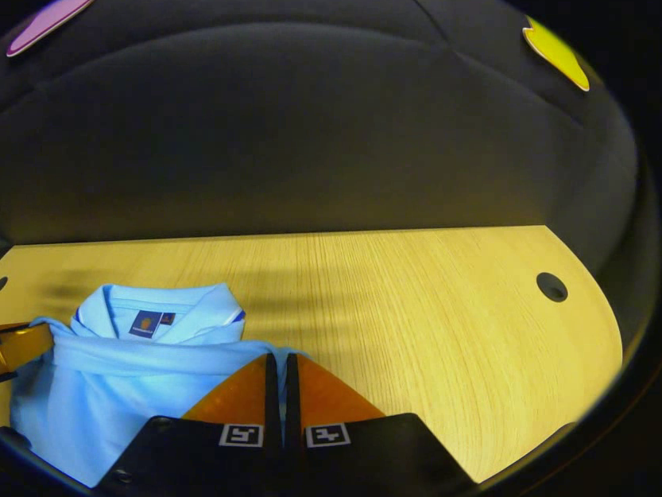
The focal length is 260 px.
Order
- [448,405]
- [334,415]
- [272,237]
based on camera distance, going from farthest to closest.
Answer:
[272,237], [448,405], [334,415]

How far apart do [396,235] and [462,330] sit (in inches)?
5.82

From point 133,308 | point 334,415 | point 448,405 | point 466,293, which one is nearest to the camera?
point 334,415

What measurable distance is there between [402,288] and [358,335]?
0.07 m

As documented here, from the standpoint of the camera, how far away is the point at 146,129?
14.6cm

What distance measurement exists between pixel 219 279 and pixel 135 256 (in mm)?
128

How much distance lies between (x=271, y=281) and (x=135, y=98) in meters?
0.22

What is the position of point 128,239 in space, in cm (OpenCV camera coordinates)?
(-26.2, -1.2, 25.7)

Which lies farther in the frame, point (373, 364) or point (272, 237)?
point (272, 237)

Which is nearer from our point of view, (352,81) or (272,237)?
(352,81)

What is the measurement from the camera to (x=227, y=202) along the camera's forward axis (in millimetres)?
236

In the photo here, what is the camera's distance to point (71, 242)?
0.23 metres

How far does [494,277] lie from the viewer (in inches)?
9.58

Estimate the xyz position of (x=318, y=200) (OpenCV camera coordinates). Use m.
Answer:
(-0.012, -0.054, 0.254)

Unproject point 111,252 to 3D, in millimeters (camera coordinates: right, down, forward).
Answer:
(-279, 8, 239)

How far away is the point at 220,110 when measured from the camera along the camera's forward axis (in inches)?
6.00

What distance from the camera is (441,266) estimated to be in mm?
256

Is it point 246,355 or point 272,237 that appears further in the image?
point 272,237

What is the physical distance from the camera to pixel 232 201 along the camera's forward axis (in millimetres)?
237

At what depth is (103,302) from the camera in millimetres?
168

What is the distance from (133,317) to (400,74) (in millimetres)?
324

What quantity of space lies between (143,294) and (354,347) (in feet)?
0.66

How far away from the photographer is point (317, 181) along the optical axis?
0.759 ft
